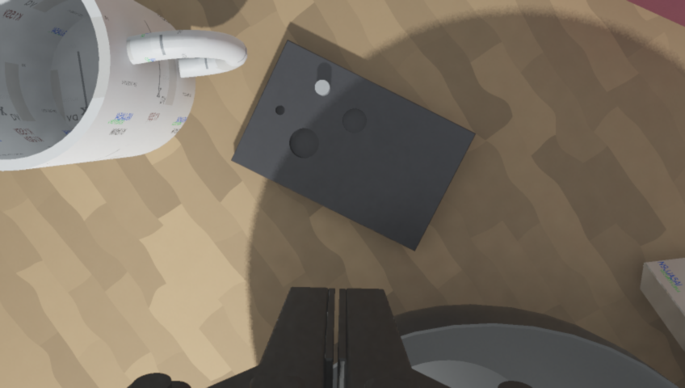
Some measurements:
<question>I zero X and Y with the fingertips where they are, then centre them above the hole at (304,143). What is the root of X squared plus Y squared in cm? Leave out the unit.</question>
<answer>4.1</answer>
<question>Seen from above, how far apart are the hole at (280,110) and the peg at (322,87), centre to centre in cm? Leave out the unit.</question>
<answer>2.4</answer>
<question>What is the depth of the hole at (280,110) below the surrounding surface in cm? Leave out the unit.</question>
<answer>0.5</answer>
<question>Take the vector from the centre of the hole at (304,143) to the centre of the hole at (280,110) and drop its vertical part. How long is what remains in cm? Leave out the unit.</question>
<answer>2.0</answer>
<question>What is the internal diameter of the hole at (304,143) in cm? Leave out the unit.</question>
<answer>1.5</answer>
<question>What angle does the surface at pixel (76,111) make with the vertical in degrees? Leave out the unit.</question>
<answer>90</answer>
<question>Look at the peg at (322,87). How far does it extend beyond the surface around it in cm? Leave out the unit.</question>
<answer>0.7</answer>
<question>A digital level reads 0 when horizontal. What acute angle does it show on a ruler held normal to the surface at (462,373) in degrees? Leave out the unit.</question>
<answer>90</answer>
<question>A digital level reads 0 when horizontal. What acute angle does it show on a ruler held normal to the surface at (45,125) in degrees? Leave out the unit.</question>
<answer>0</answer>
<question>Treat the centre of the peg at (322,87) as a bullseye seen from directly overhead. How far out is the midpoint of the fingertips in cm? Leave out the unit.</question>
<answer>6.1</answer>
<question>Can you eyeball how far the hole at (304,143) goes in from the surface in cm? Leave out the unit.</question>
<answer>0.6</answer>
